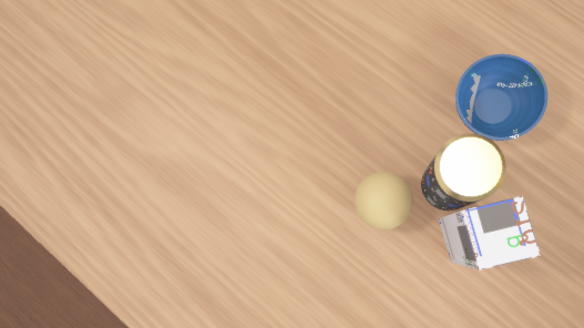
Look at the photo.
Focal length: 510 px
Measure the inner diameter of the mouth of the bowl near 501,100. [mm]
78
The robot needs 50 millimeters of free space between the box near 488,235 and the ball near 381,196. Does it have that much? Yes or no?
No
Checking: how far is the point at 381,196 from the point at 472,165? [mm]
104
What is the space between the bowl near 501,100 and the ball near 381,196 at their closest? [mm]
77
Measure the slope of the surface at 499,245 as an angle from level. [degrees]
0
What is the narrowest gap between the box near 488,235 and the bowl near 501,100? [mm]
62
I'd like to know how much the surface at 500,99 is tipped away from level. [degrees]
0
